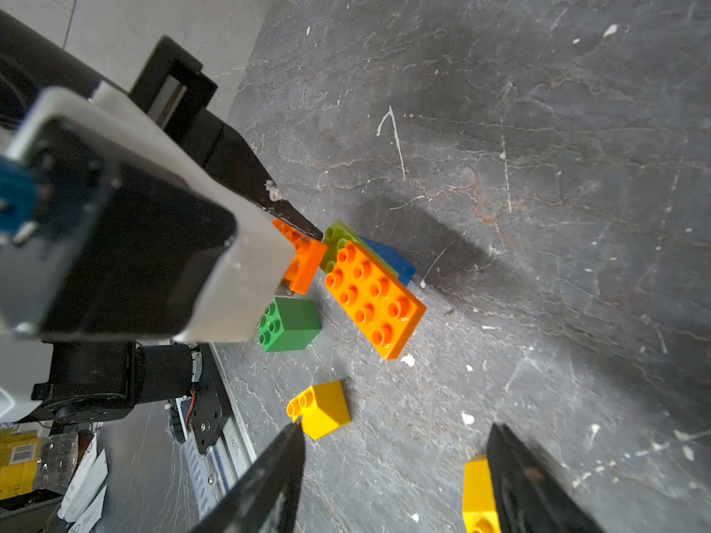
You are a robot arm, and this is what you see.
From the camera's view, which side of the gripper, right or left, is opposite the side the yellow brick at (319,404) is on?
right
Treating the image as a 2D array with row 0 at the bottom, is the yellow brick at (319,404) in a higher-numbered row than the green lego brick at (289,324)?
no
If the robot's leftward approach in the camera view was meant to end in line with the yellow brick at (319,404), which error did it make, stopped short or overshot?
stopped short
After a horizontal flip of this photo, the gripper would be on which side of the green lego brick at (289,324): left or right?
left
